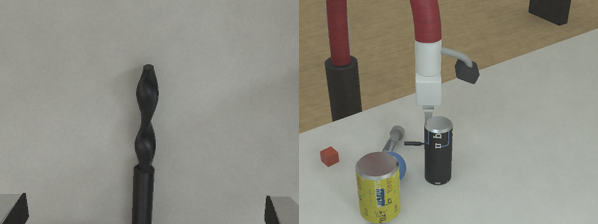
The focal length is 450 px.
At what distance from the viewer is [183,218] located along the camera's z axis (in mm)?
206

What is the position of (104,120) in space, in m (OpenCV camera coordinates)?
(-0.019, 0.004, 0.191)

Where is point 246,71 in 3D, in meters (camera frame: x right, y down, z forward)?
(0.040, -0.017, 0.181)

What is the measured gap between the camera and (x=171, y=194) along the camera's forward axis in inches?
7.94

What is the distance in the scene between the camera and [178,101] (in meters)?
0.187

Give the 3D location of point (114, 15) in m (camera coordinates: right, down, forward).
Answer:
(-0.013, -0.037, 0.177)

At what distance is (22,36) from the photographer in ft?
0.594

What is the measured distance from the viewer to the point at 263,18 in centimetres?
17.4

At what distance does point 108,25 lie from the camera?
17.8 centimetres

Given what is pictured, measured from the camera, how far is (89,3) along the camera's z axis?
176 mm

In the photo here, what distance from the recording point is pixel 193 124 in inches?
7.48

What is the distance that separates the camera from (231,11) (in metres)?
0.174
